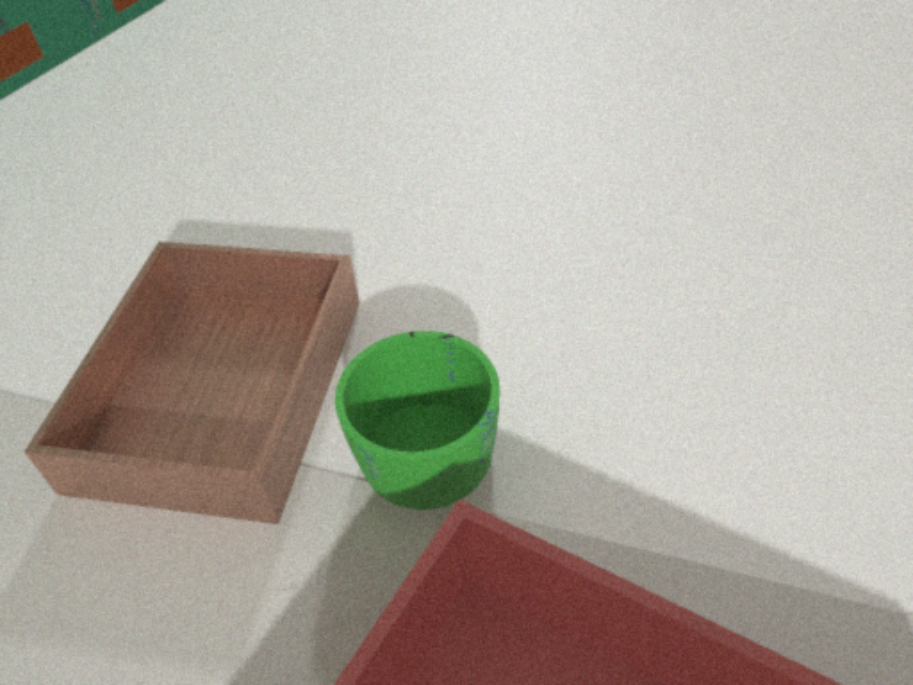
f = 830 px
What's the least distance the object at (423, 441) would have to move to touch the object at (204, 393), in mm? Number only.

18

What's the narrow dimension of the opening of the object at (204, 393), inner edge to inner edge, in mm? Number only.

80

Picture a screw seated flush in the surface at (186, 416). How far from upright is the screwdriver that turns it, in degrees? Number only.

0

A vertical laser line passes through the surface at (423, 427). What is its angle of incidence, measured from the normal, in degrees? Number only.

0

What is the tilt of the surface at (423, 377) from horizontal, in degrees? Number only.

83

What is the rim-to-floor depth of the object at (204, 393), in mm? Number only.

24

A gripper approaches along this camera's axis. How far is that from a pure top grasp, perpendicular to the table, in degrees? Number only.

43

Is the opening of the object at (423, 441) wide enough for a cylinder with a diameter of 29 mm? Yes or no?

Yes.

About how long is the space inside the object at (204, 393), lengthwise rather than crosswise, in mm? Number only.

105

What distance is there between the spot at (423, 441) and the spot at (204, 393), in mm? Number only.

93

